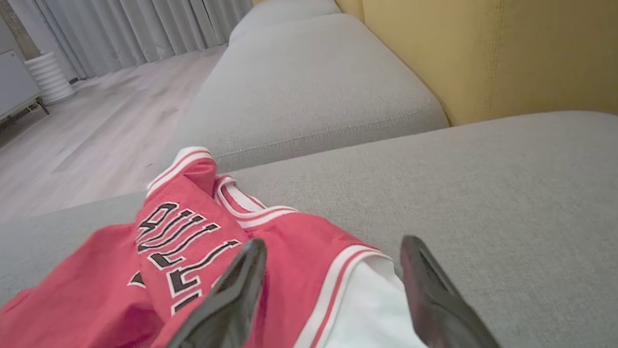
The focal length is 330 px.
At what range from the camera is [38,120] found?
2.676 m

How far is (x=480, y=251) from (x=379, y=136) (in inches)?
14.55

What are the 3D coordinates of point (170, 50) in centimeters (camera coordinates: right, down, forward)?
(-139.3, -122.9, 363.4)

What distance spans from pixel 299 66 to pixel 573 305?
75.3 centimetres

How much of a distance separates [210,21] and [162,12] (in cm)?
44.9

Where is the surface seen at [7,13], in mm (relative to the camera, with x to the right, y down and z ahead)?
(-2320, -1233, 2755)

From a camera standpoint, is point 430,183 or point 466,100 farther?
point 466,100

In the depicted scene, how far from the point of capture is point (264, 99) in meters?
0.698

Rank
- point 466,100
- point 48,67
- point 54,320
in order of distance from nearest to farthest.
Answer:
point 54,320 → point 466,100 → point 48,67

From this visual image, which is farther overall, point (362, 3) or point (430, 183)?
point (362, 3)

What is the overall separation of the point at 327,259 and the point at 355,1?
62.43 inches

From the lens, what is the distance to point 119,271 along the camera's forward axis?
28.0cm

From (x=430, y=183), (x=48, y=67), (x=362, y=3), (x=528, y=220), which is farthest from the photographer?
(x=48, y=67)

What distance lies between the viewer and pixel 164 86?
8.582 feet

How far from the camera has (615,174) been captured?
11.38 inches

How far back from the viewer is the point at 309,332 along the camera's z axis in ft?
0.685

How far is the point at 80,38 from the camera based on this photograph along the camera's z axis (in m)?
3.517

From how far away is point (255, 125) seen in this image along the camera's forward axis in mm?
637

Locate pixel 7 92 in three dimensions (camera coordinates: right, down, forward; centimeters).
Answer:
(-205.8, -55.6, 240.7)

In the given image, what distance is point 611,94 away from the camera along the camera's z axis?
513mm

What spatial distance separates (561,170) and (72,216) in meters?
0.583

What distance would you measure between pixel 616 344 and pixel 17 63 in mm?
3409

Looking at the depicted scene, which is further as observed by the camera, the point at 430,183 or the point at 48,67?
the point at 48,67
